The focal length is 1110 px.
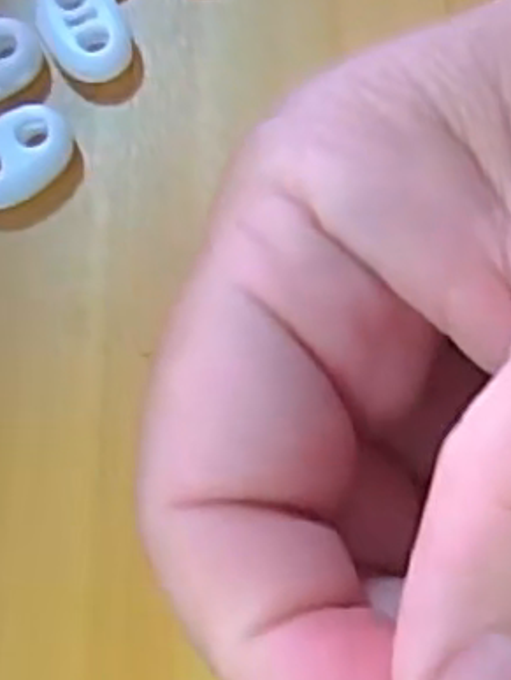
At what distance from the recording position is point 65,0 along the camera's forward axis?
0.674 ft

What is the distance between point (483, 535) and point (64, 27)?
0.14 metres

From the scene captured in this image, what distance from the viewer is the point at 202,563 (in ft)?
0.36

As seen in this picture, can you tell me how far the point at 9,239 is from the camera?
0.20 m

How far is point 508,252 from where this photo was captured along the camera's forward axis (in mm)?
112

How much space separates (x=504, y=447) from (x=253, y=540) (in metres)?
0.03

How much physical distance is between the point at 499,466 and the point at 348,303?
1.04 inches

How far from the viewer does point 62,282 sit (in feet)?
0.65

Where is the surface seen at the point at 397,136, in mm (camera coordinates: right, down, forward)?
(14, -21, 112)

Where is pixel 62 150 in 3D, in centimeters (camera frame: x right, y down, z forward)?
(-3.5, -3.4, 20.0)

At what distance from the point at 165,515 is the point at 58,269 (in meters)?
0.10

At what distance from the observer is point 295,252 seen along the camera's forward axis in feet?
0.37

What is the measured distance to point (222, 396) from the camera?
11.0 cm

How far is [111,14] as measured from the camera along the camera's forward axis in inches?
8.06

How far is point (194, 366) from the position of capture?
0.11 meters

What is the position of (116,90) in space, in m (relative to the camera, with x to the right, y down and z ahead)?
(-0.026, -0.047, 0.208)

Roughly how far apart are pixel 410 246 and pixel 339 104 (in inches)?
0.68
